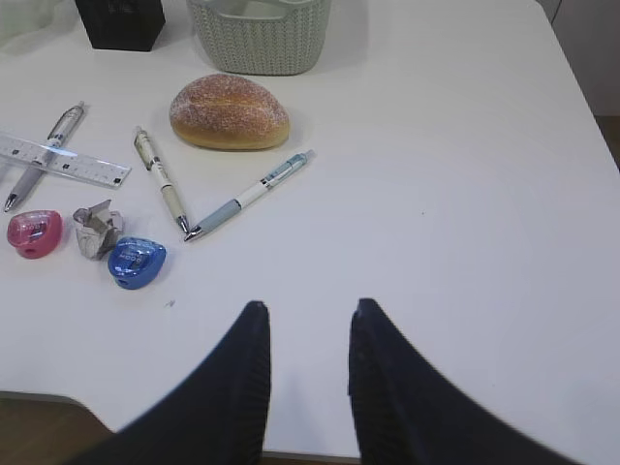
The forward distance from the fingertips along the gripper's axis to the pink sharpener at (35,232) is 250 mm.
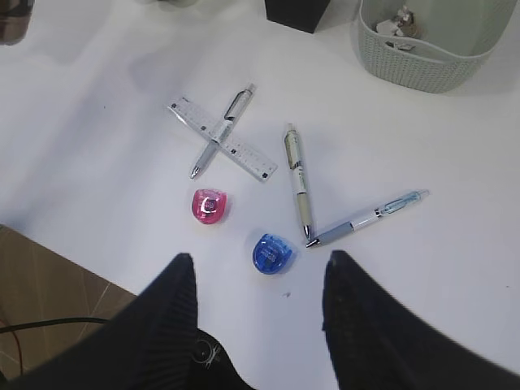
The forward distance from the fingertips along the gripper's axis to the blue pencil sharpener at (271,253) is 260 mm.
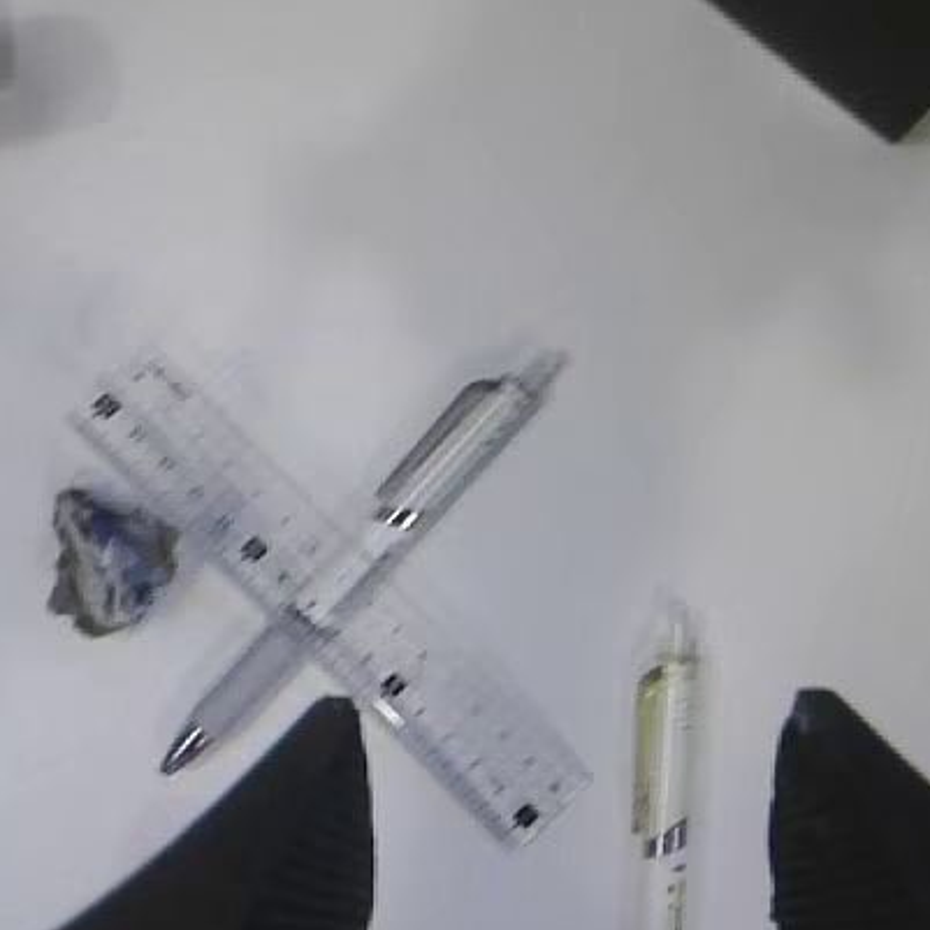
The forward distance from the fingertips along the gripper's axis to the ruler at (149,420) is 183 mm.
